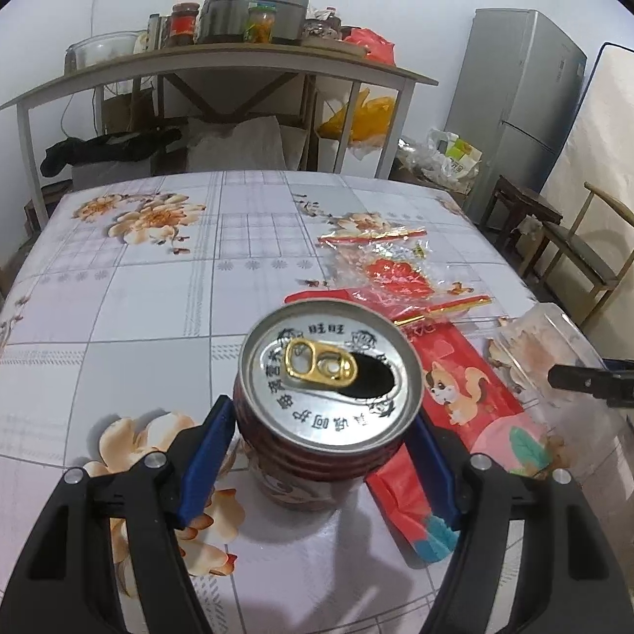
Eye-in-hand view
how wide the red can is? Reply in plain English.

0.06 m or so.

Farther one, the red can or the red squirrel bag? Reply in plain English.

The red squirrel bag, by depth.

Along the viewing direction, how far away is the table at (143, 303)? Reply in plain English.

0.22 m or so.

